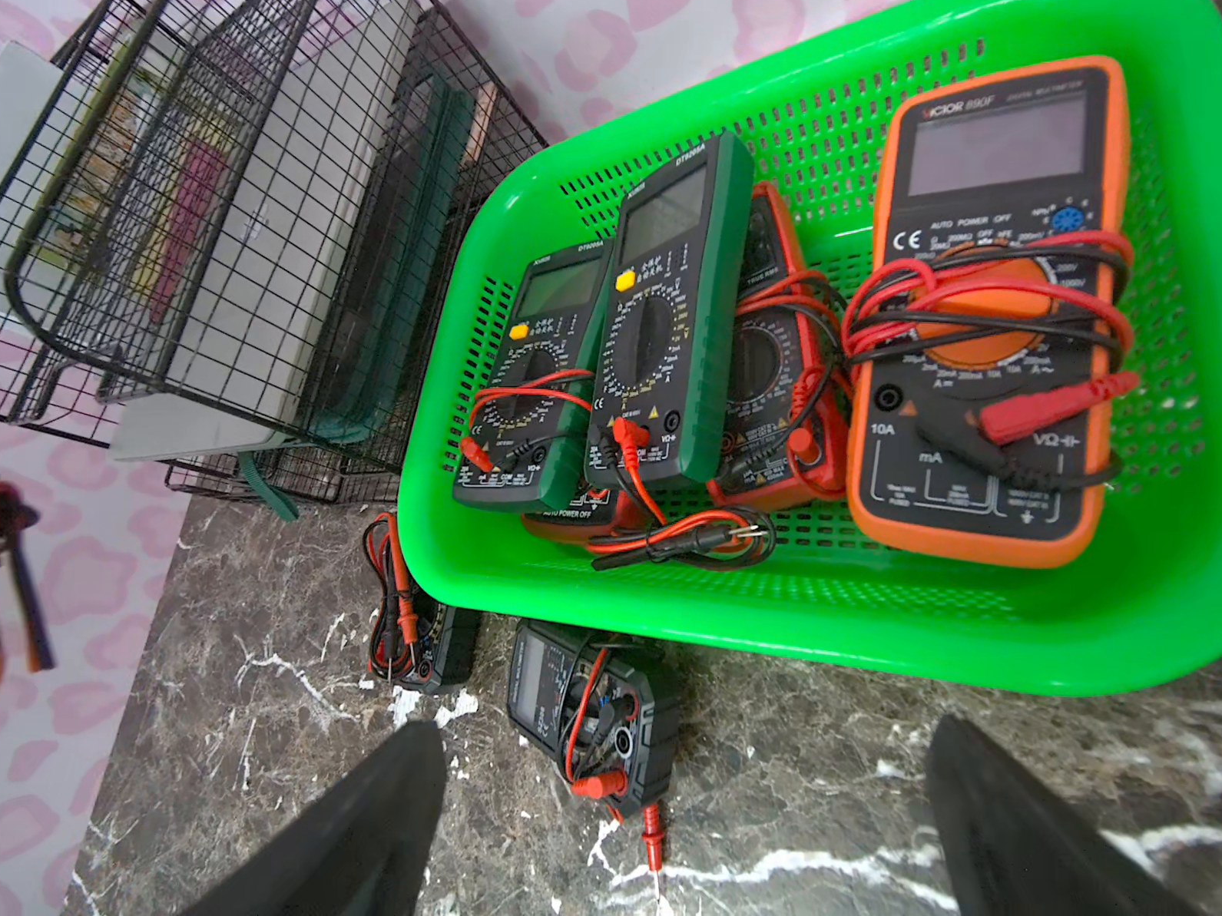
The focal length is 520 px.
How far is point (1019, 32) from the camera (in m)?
0.22
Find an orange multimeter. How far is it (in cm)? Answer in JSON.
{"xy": [988, 335], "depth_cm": 17.3}
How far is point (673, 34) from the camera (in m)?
0.41
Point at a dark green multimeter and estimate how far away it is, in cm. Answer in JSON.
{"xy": [670, 280], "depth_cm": 25.6}
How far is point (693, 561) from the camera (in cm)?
24.4
